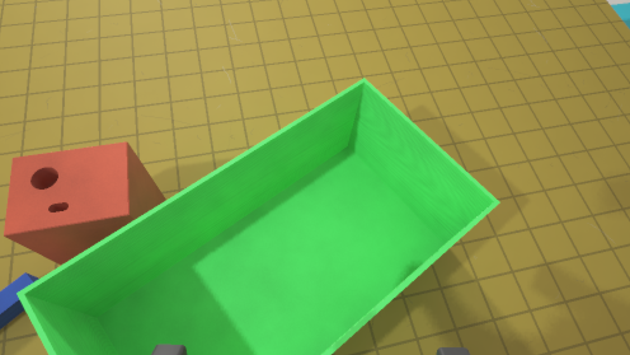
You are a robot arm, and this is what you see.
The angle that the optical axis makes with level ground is 60 degrees.
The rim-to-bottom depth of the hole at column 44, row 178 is 1.3 cm.
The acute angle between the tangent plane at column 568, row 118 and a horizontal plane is 0 degrees.
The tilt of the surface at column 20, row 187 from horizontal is 0 degrees.
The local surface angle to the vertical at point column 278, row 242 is 90 degrees.
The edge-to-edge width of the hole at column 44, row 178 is 1.4 cm.
